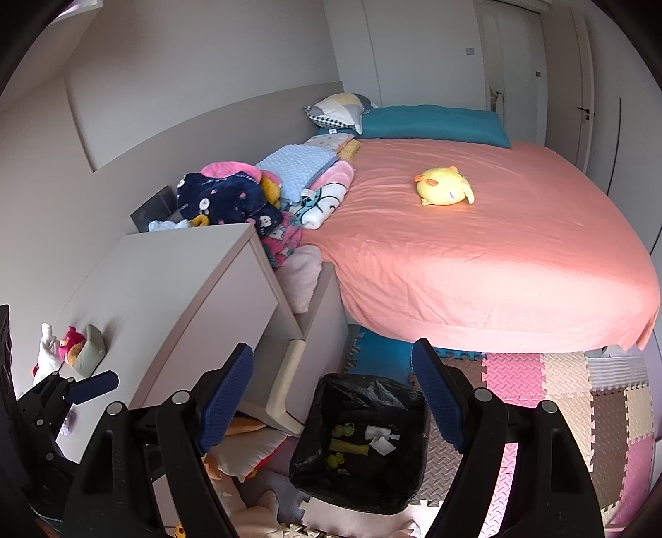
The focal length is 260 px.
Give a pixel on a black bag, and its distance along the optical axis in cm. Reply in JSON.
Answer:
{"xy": [397, 488], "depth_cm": 48.2}

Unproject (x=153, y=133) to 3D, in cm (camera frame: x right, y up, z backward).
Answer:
(-55.6, 46.0, -54.9)

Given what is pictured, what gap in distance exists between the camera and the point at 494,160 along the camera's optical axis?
1.079 metres

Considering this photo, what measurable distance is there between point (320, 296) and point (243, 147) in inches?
30.94

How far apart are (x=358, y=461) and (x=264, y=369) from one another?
457 mm

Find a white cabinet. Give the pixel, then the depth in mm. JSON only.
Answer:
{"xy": [174, 290], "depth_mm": 300}

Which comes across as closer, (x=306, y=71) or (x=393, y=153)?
(x=393, y=153)

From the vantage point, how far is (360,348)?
1.012 meters

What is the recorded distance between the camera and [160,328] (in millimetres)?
251

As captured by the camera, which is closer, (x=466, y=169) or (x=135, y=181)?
(x=135, y=181)

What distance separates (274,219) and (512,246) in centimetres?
69.4

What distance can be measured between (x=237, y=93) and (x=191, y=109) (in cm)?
31.4

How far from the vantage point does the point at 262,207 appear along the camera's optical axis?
63.2 cm

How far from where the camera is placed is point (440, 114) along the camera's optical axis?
135.8 cm

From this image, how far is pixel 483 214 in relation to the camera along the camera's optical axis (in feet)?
2.421

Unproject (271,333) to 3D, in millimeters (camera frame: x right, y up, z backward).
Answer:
(-140, -125, -578)

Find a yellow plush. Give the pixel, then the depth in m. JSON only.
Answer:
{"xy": [445, 186], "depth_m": 0.763}

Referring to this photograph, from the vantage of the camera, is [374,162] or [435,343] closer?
[435,343]

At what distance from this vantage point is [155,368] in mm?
221

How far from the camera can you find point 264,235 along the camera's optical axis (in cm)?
65.7
